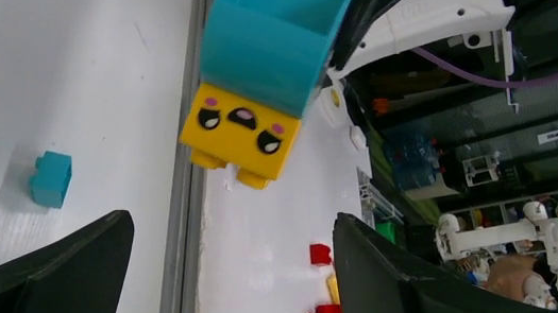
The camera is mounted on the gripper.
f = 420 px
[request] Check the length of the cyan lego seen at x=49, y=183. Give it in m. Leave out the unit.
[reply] 0.04
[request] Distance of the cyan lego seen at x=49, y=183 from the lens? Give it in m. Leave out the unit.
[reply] 0.30
